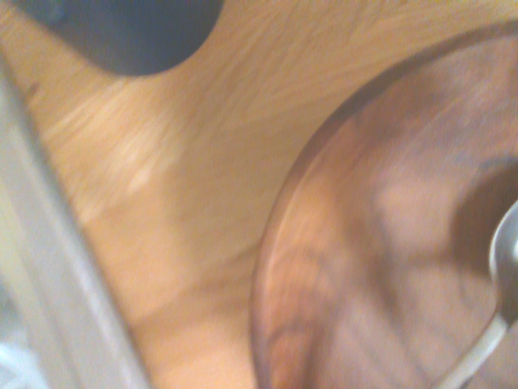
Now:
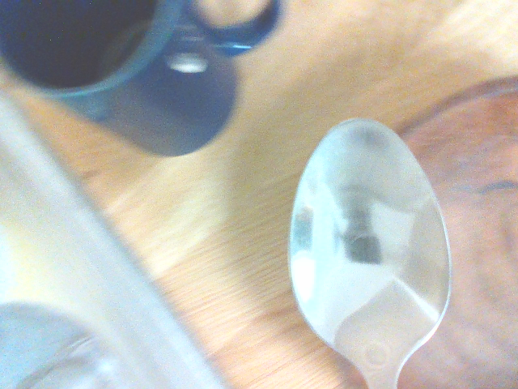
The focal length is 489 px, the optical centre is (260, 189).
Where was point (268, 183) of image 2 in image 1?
[231, 126]
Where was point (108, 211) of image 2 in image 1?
[46, 136]
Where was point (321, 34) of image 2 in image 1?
out of view
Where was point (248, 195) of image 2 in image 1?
[207, 138]
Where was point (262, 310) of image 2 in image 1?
[201, 275]
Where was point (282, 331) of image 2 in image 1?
[220, 303]
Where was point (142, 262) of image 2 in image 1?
[75, 199]
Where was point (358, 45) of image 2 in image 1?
out of view
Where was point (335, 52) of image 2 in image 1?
out of view
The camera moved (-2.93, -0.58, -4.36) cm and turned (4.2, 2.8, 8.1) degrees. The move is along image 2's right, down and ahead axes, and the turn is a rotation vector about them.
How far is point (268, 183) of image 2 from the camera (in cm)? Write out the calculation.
In image 1: (231, 126)
Lens distortion: small
Corrected for the turn = (231, 126) rotated by (-4.2, -2.8, -8.1) degrees = (201, 168)
Disparity in x = 201 - 268 = -67 px
Pixels from centre = 201 - 260 = -59 px
Depth = (focal length * move right - pixels from centre * move ahead) / disparity = (489 * (-2.93) - (-59) * (-4.36)) / (-67) = (-1432.77 - 257.24) / (-67) = -1690.01 / (-67) = 25.2 cm
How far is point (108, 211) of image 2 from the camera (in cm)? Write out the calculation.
In image 1: (46, 136)
Lens distortion: small
Corrected for the turn = (46, 136) rotated by (-4.2, -2.8, -8.1) degrees = (15, 204)
Disparity in x = 15 - 108 = -93 px
Pixels from centre = 15 - 260 = -245 px
Depth = (focal length * move right - pixels from centre * move ahead) / disparity = (489 * (-2.93) - (-245) * (-4.36)) / (-93) = (-1432.77 - 1068.2) / (-93) = -2500.97 / (-93) = 26.9 cm
